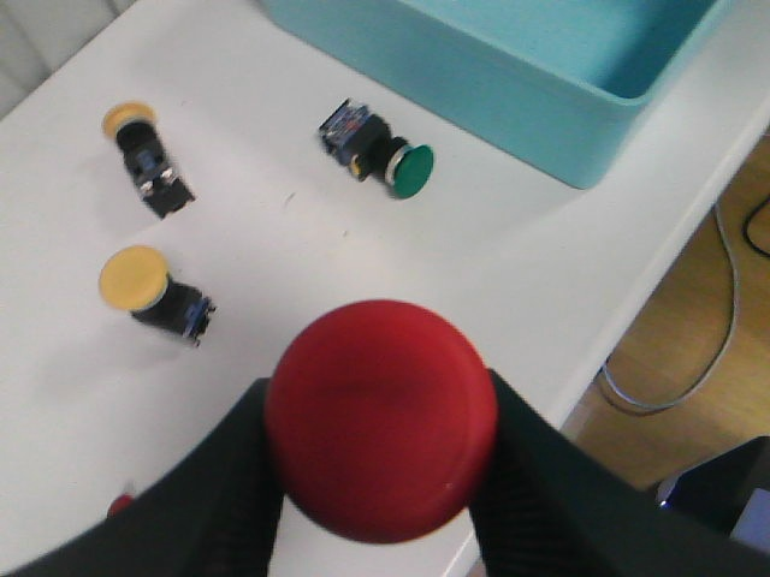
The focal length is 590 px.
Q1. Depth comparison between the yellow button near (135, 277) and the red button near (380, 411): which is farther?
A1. the yellow button

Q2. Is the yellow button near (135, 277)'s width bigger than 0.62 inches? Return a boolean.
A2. true

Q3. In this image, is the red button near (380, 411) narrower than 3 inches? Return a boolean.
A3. true

